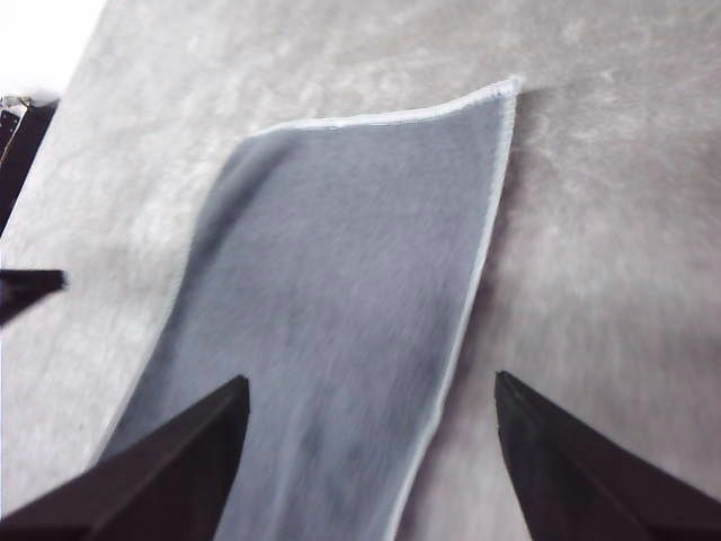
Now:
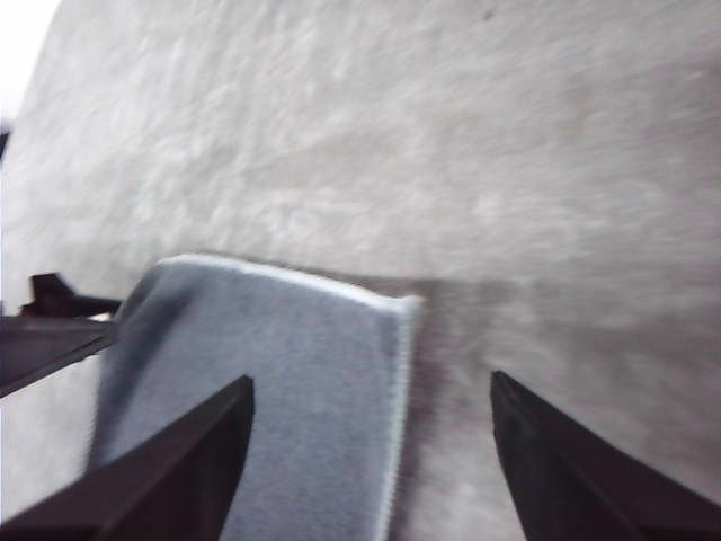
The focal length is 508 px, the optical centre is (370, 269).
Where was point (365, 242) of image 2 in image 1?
[457, 81]
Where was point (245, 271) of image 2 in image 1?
[338, 125]
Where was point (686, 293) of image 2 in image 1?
out of view
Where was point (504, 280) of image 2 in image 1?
[587, 76]
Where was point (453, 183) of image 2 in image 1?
[541, 19]
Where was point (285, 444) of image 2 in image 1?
[380, 243]
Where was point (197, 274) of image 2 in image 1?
[289, 139]
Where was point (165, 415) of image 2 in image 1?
[254, 255]
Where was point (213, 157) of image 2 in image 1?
[301, 52]
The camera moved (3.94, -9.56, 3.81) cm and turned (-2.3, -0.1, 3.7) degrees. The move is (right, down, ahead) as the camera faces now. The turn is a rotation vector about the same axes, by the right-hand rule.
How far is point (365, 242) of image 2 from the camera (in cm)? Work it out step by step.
Match in image 1: (457, 81)
Lens distortion: small
Corrected for the turn = (457, 81) rotated by (2.3, 0.1, -3.7) degrees = (446, 52)
Shift in y = 52 - 242 = -190 px
Pixels from centre = 52 - 269 = -217 px
Depth = (focal length * move down - pixels from centre * move ahead) / shift = (508 * (-9.56) - (-217) * 3.81) / (-190) = (-4856.48 - (-826.77)) / (-190) = -4029.71 / (-190) = 21.2 cm
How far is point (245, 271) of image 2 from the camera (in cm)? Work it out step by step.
Match in image 1: (338, 125)
Lens distortion: small
Corrected for the turn = (338, 125) rotated by (2.3, 0.1, -3.7) degrees = (329, 105)
Shift in y = 105 - 271 = -166 px
Pixels from centre = 105 - 269 = -164 px
Depth = (focal length * move down - pixels from centre * move ahead) / shift = (508 * (-9.56) - (-164) * 3.81) / (-166) = (-4856.48 - (-624.84)) / (-166) = -4231.64 / (-166) = 25.5 cm
